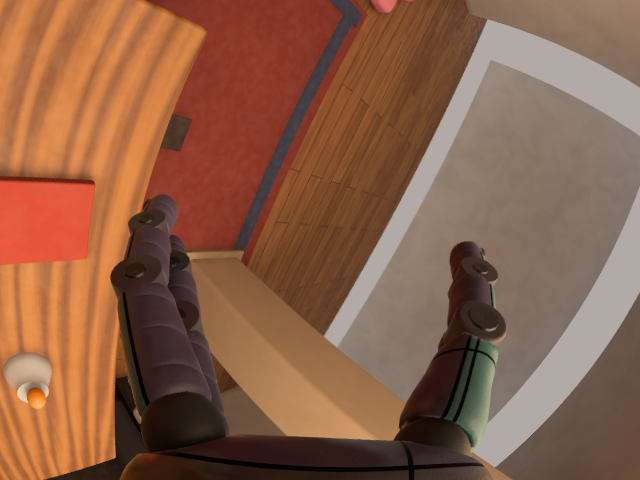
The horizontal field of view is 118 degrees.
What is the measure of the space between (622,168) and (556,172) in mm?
1034

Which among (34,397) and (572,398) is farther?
(572,398)

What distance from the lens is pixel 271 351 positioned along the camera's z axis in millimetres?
1246

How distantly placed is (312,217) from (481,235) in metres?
2.63

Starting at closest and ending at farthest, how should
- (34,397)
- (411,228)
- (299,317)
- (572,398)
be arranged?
(34,397)
(299,317)
(572,398)
(411,228)

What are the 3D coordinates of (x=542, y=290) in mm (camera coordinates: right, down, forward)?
(2889, 656, 3283)

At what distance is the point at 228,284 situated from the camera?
5.023 feet

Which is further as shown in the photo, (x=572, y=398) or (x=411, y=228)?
(x=411, y=228)

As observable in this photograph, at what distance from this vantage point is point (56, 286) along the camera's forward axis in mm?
417

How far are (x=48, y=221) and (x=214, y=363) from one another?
235.8cm

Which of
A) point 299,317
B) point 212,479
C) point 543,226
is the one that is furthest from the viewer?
point 543,226

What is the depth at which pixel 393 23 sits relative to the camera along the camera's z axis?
1.76 m

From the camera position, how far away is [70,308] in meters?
0.46

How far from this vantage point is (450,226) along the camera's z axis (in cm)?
400.8

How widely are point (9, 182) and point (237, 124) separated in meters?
1.21

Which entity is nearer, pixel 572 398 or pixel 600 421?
pixel 600 421

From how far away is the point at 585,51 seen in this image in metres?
1.74

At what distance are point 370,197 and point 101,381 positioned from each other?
2640 mm

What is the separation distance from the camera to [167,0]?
79.4 centimetres

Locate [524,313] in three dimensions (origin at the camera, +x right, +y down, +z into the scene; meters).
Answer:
(2.696, 0.969, 3.407)

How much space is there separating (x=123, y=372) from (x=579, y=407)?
3.47 metres

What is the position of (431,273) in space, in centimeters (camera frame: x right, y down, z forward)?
(156.3, 47.0, 415.2)

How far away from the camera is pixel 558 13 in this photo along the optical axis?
1.56m
